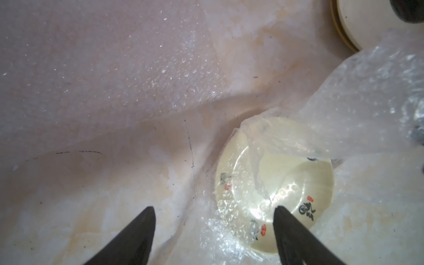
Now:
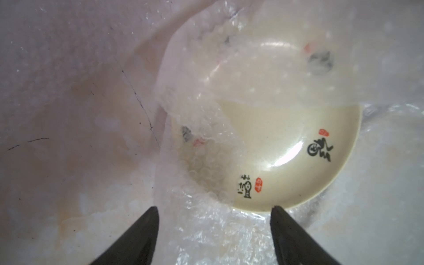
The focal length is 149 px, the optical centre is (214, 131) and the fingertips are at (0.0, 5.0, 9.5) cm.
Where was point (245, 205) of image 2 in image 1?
[252, 244]
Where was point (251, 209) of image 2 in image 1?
[257, 248]
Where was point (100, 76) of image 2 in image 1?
[166, 119]
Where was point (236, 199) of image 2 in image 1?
[246, 238]
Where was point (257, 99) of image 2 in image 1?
[272, 166]
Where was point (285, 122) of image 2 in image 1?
[287, 186]
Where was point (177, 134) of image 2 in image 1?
[217, 177]
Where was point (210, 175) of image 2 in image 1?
[230, 214]
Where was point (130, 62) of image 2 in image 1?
[192, 116]
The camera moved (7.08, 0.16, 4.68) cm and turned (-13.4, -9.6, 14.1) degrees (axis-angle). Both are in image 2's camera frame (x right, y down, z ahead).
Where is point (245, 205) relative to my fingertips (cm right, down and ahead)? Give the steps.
Match in image 1: (252, 244)
Lens distortion: small
Corrected for the turn = (252, 244) rotated by (13.4, 9.6, -14.1) degrees = (294, 188)
Parallax in x = 294 - 245 = 49 px
Pixels from centre = 294 - 214 = 80 px
Depth = (focal length × move right - pixels from centre × move ahead) / parallax = (149 × 7.08 - 80 × 4.68) / 49 = (1054.92 - 374.4) / 49 = 680.52 / 49 = 13.9 cm
Right of the camera ≈ 2.9 cm
Down from the camera ≈ 6.5 cm
Offset = (right, down, depth) - fingertips = (2.9, 6.5, 13.9) - (0.0, 5.0, 9.5) = (2.9, 1.5, 4.4) cm
Would closing now pinch that exact spot? no
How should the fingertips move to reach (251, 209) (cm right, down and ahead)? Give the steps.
Match in image 1: (257, 248)
Lens distortion: small
Corrected for the turn = (257, 248) rotated by (13.4, 9.6, -14.1) degrees = (300, 191)
Parallax in x = 300 - 251 = 49 px
Pixels from centre = 300 - 214 = 86 px
Depth = (focal length × move right - pixels from centre × move ahead) / parallax = (149 × 7.08 - 86 × 4.68) / 49 = (1054.92 - 402.48) / 49 = 652.44 / 49 = 13.3 cm
Right of the camera ≈ 3.3 cm
Down from the camera ≈ 6.5 cm
Offset = (right, down, depth) - fingertips = (3.3, 6.5, 13.3) - (0.0, 5.0, 9.5) = (3.3, 1.5, 3.8) cm
Would closing now pinch that exact spot? no
